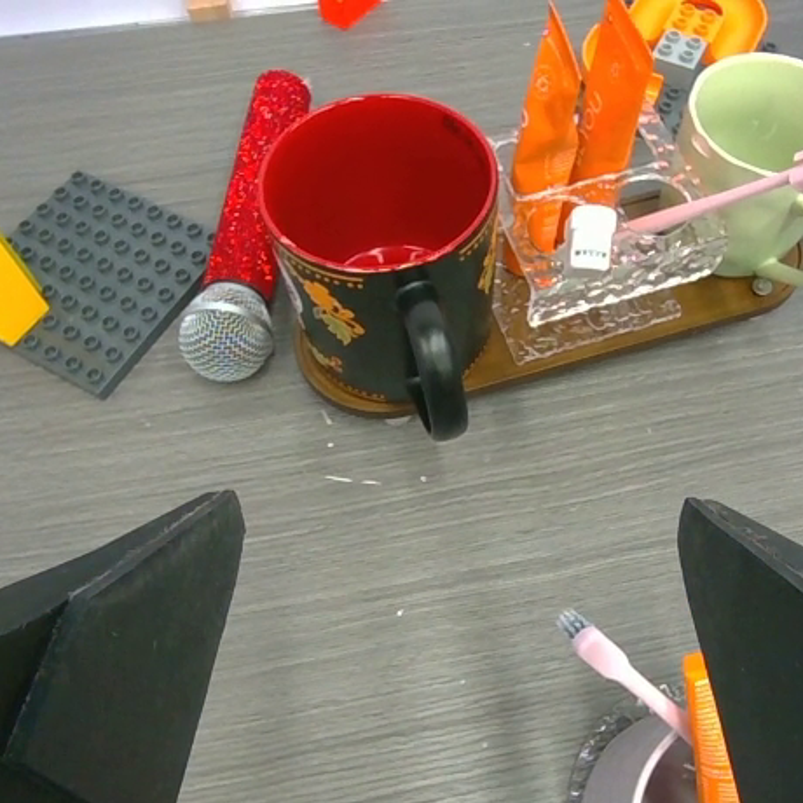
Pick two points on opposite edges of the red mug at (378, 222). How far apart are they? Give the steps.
Physical span ≈ 14.6 cm
Edges: (378, 95), (378, 400)
Span in pixels = 400 - 95 = 305 px
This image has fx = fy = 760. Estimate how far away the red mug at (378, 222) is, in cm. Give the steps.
Depth = focal length · physical span / span in pixels = 760 · 14.6 / 305 = 36.4 cm
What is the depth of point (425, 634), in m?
0.371
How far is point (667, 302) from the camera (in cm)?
42.6
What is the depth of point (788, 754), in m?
0.100
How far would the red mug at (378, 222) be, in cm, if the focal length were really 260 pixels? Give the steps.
Depth = focal length · physical span / span in pixels = 260 · 14.6 / 305 = 12.4 cm
